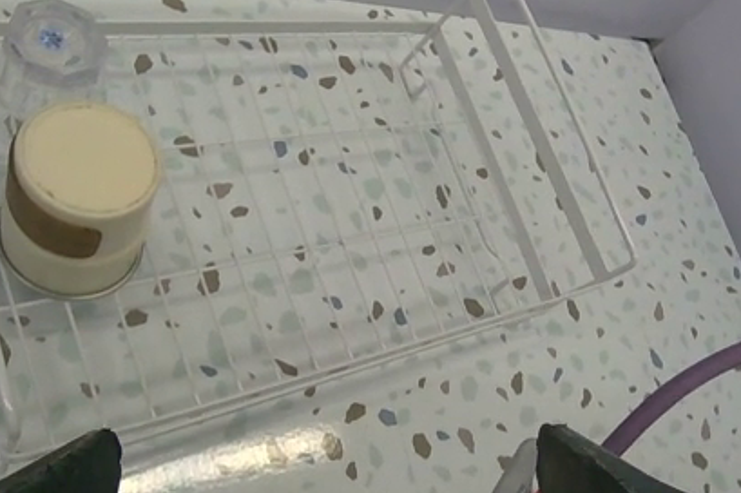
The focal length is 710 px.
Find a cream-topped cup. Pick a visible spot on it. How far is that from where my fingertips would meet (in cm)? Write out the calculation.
Where the fingertips would meet: pixel (329, 437), depth ~ 14.8 cm
Cream-topped cup: pixel (86, 171), depth ~ 31.9 cm
Ahead = object depth - fingertip depth = 31.9 - 14.8 = 17.1 cm
Right of the fingertips ~ -12.0 cm
Down from the fingertips ~ -9.2 cm
Distance = sqrt(ahead**2 + right**2 + down**2) = sqrt(17.1**2 + (-12.0)**2 + (-9.2)**2) = 22.8 cm
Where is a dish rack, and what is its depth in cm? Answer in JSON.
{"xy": [354, 220], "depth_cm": 55.0}
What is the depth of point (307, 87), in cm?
57.3
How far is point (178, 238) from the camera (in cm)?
47.3
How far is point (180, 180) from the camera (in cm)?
48.8
